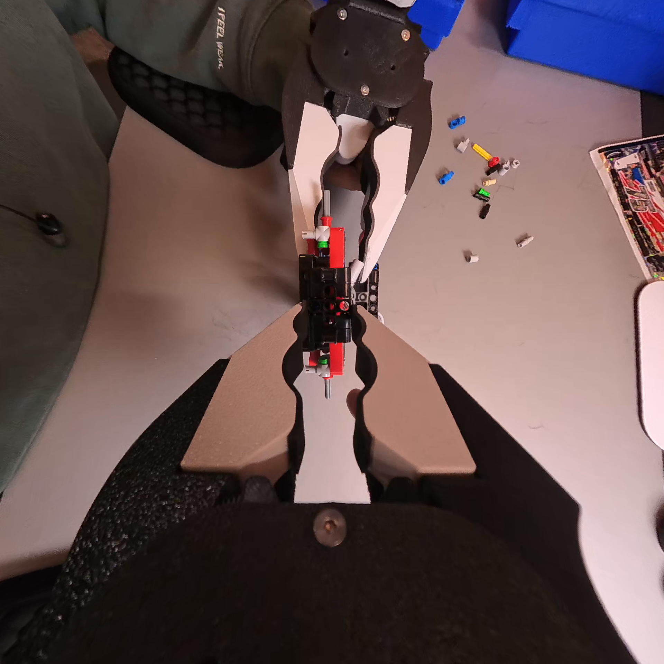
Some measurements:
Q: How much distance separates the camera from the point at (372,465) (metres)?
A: ~0.075 m
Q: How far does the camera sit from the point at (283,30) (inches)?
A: ~8.5 in
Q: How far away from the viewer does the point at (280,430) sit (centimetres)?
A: ~7.1 cm
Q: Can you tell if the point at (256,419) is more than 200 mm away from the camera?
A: no
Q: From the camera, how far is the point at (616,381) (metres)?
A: ~0.269 m
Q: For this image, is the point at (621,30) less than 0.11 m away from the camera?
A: no
